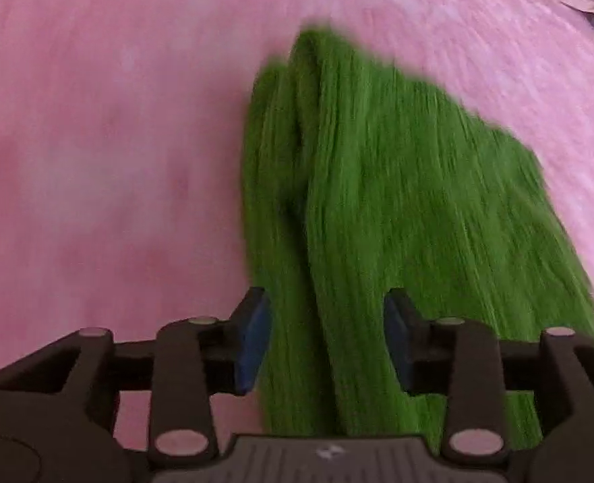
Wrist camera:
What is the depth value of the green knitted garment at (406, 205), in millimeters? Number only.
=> 197
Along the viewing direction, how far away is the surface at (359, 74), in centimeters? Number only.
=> 20.2
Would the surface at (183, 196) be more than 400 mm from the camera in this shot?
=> no
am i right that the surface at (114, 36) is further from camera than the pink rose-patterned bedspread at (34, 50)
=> yes
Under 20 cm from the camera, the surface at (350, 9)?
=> no
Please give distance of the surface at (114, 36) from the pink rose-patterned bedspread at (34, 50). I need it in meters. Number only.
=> 0.042
